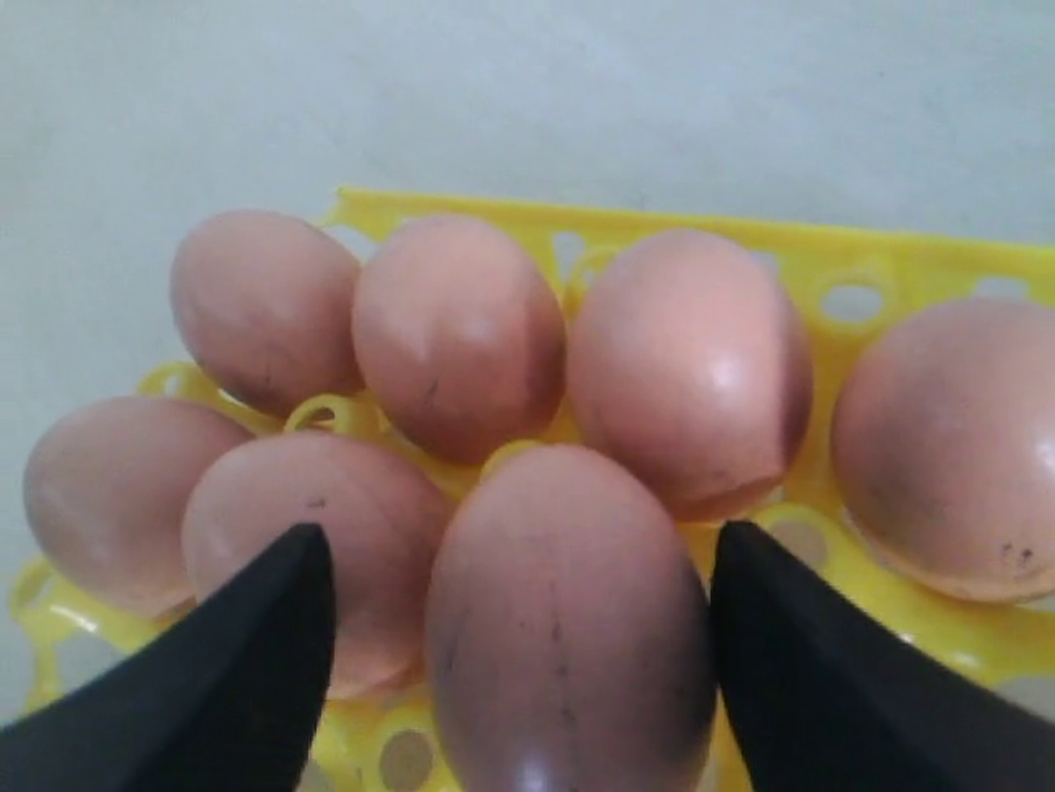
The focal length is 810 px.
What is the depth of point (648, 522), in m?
0.111
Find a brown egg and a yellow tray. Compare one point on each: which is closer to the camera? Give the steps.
Brown egg: at (569, 667), depth: about 9.6 cm
Yellow tray: at (371, 746), depth: about 13.2 cm
Compare the depths: 9.6 < 13.2
Answer: brown egg
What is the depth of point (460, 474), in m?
0.159
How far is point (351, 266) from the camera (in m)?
0.189
